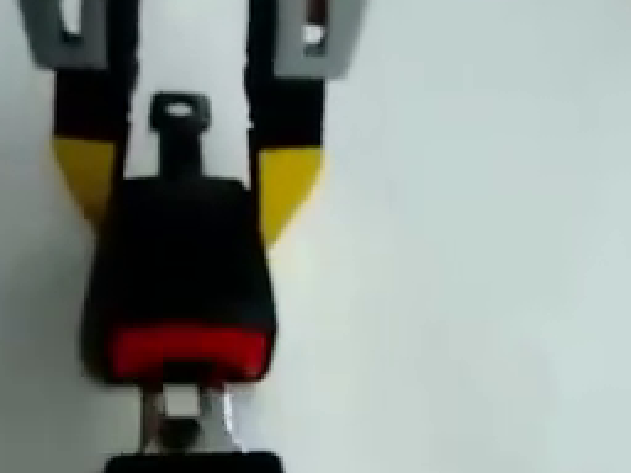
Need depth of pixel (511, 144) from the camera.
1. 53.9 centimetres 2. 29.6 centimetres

2

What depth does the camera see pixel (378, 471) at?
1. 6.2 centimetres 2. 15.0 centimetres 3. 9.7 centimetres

2

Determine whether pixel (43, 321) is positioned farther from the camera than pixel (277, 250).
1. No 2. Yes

1

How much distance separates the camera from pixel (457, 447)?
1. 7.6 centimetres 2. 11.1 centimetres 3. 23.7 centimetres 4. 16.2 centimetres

4

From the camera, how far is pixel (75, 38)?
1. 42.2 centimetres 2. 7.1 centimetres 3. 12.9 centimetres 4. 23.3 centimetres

3

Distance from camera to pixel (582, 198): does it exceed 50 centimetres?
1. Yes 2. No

2

